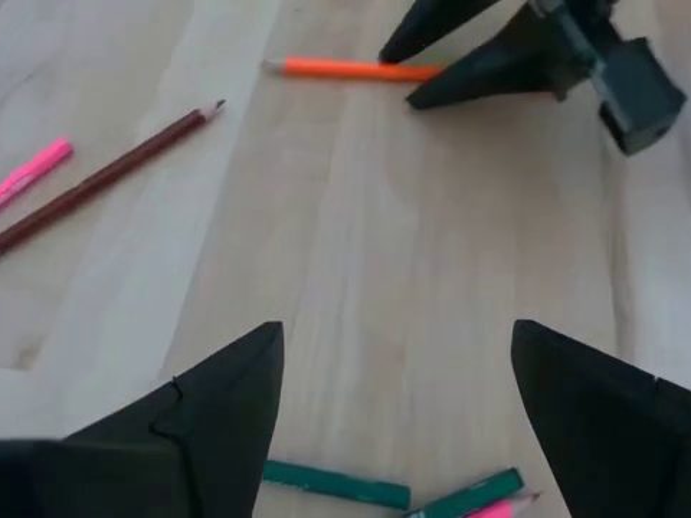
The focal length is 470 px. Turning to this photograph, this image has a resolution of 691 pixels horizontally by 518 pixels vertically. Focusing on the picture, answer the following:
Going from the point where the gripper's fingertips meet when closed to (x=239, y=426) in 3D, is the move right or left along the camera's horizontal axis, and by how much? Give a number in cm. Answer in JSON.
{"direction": "left", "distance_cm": 3.1}

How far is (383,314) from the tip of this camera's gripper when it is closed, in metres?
0.09

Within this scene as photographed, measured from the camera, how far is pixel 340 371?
0.19 metres

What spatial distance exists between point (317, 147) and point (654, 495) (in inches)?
7.78

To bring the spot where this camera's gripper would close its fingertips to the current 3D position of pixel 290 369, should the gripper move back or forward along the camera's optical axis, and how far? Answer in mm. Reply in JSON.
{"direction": "forward", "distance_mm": 76}

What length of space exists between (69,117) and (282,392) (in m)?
0.17

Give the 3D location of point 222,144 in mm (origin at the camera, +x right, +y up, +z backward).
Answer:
(-59, 55, -226)

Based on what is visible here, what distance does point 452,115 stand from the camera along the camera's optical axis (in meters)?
0.25

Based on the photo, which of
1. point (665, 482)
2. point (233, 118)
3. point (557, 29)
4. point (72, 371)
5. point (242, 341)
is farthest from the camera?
point (233, 118)

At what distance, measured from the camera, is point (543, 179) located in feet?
0.77

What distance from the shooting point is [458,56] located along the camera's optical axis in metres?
0.27

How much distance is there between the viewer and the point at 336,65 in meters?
0.25

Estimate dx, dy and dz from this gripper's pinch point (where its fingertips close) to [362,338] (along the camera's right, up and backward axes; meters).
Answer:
(-0.006, -0.013, -0.083)

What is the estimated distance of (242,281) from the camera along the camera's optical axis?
199mm

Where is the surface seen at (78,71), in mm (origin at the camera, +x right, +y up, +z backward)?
(-134, 95, -237)

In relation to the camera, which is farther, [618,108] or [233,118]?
[233,118]

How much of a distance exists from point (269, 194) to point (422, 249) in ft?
0.24

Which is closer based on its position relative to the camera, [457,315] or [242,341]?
[242,341]

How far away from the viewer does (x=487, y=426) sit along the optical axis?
0.597ft

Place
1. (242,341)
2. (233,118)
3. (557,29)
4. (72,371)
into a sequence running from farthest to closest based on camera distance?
(233,118)
(557,29)
(72,371)
(242,341)

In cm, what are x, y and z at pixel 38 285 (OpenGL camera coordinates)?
(-12.4, -1.1, -19.0)

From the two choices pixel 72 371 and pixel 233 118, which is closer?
pixel 72 371

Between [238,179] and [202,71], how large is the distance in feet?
0.23

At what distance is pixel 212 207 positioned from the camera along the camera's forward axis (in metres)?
0.21

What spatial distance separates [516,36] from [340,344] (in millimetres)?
162

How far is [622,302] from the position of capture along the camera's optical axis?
0.687ft

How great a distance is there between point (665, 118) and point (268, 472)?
208 mm
